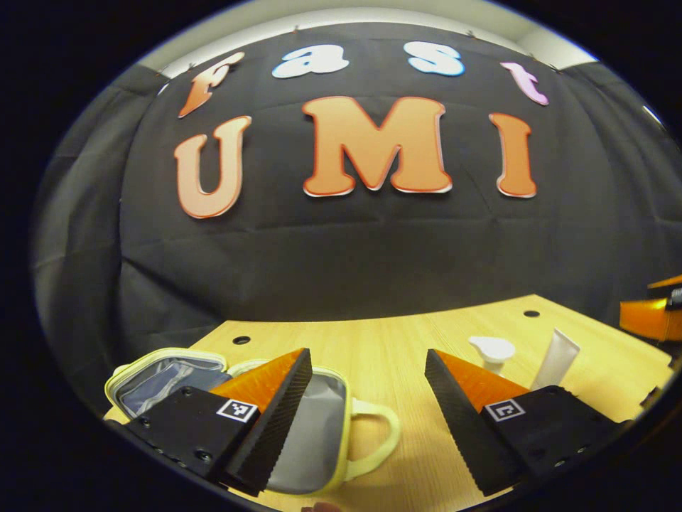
Work out how far the point at (277, 145) is from the camera's viewpoint. In inches, please. Answer in JSON. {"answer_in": 20.9}
What's the depth of the small square black-and-white tag at (236, 410) in this frame in inches? Answer in JSON. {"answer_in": 2.5}
What's the as-the-crow-flies distance from the small square black-and-white tag at (236, 410) to the point at (504, 193) in inches? Answer in JSON. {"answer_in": 30.0}
What's the camera depth reading for the point at (280, 131) in inches? Answer in JSON. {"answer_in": 20.5}
what depth is the point at (314, 248) at
In inches, please. Answer in JSON. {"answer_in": 23.7}
dist the point at (317, 267) to the point at (277, 145) in inches? Answer in JSON. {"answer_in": 15.6}
From the camera, how far is the point at (254, 210) in inches? Answer in JSON. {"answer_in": 23.1}
